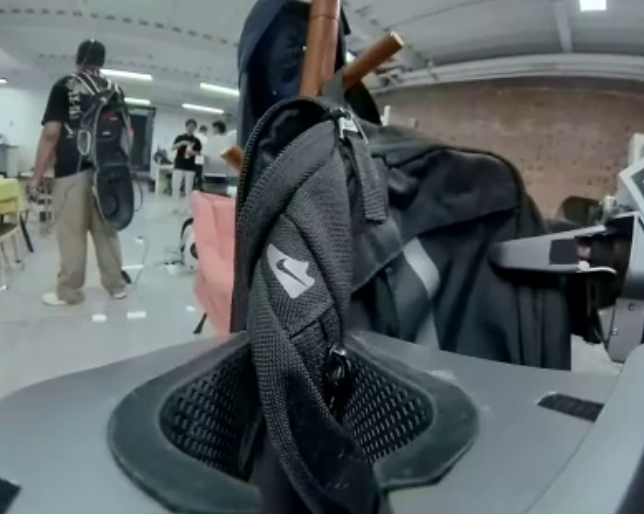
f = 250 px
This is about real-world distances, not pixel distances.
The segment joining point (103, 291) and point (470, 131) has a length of 4.32 meters.
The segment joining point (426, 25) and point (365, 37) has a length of 0.74 meters.
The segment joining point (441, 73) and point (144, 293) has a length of 4.04 meters.
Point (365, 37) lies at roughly 2.24 meters from the camera.
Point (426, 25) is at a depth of 2.05 meters.
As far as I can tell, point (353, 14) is 2.00 meters from the camera.
